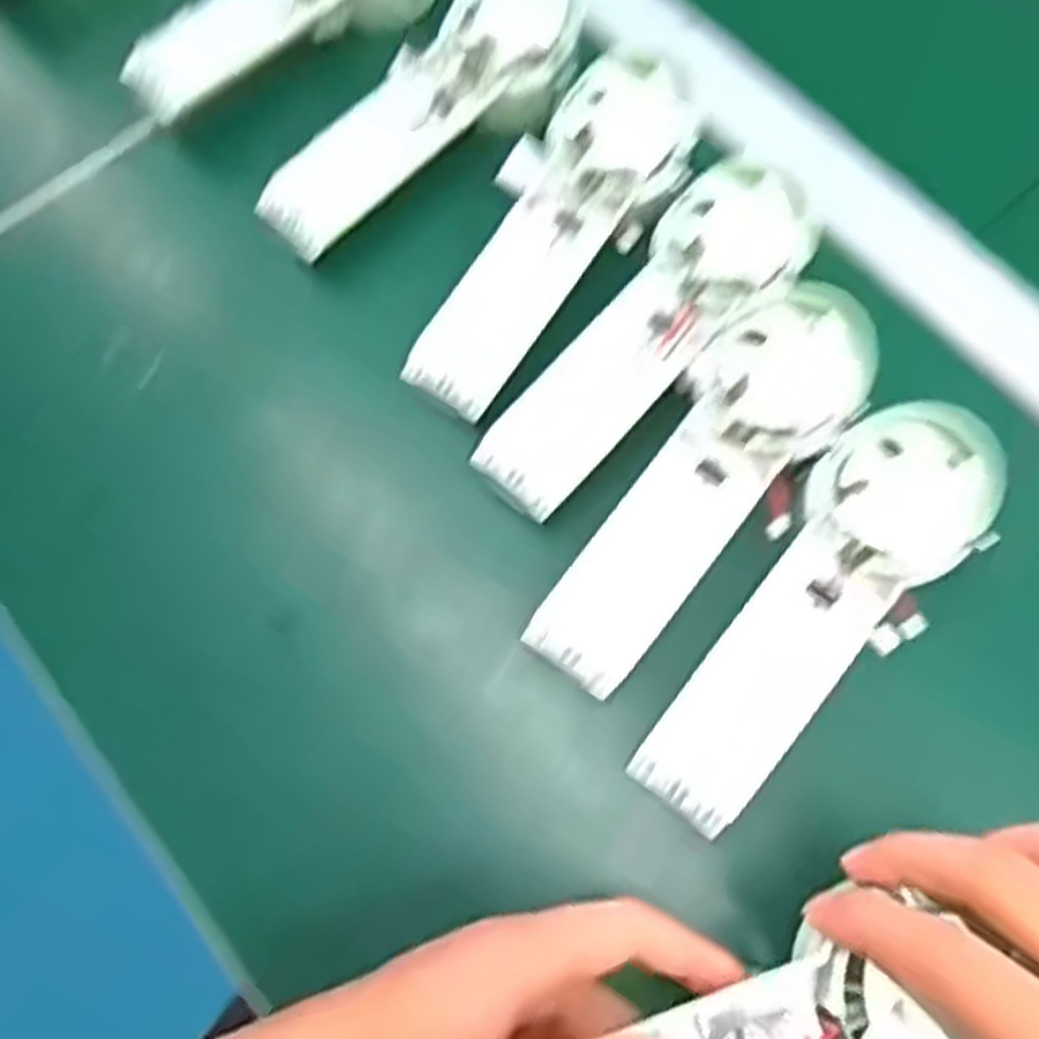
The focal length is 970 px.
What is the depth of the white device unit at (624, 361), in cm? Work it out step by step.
Edges: (486, 477), (794, 178)
Physical size ≈ 18.0 cm
Size in the image = √((794 - 486)² + (477 - 178)²) = 429 px
Distance from the camera = focal length · physical size / size in the image = 970 · 18.0 / 429 = 40.7 cm
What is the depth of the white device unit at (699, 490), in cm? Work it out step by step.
Edges: (854, 298), (539, 656)
Physical size ≈ 19.1 cm
Size in the image = √((854 - 539)² + (656 - 298)²) = 477 px
Distance from the camera = focal length · physical size / size in the image = 970 · 19.1 / 477 = 38.8 cm
